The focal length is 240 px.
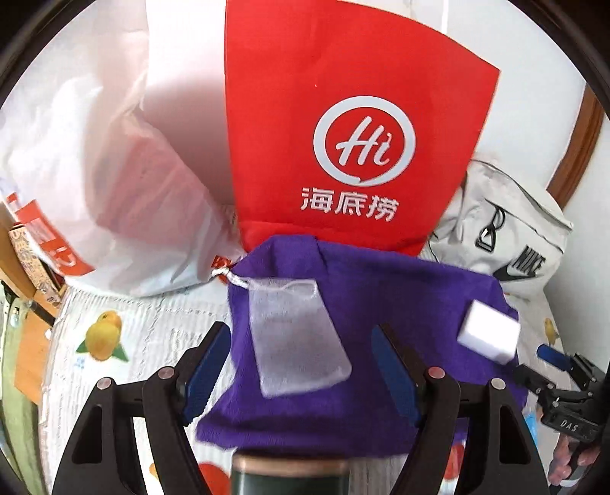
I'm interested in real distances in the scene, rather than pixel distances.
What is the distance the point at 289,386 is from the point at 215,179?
0.270m

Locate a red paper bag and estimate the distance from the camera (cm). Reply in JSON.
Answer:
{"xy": [355, 133], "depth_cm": 15.8}

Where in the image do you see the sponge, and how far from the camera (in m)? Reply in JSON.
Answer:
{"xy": [489, 335], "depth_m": 0.197}

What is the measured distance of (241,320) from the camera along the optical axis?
19.6 cm

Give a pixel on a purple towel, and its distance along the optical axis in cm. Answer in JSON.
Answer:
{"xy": [400, 300], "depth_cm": 25.9}

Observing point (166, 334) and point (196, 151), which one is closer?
point (166, 334)

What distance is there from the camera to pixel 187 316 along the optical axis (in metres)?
0.223

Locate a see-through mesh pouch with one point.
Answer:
(293, 335)

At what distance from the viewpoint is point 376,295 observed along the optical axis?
260 mm

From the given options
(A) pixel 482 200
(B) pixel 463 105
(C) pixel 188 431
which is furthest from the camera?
(A) pixel 482 200

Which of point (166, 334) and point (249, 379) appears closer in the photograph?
point (249, 379)

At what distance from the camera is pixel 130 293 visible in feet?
0.619

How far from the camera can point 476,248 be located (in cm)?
25.1

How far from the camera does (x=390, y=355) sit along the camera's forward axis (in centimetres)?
8.7

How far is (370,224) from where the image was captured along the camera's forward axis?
0.772 ft

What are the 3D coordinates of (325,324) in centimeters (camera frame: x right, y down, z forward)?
(2.4, 5.9, 22.4)

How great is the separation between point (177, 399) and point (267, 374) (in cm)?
11.8

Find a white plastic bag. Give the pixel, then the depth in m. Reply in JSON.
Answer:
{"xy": [114, 197], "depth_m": 0.115}

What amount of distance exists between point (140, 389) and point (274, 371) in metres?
0.125

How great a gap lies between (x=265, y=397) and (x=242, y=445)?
0.158 feet

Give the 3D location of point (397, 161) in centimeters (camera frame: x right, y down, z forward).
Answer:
(8.2, -8.8, 17.4)

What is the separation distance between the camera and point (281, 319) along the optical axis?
0.661ft
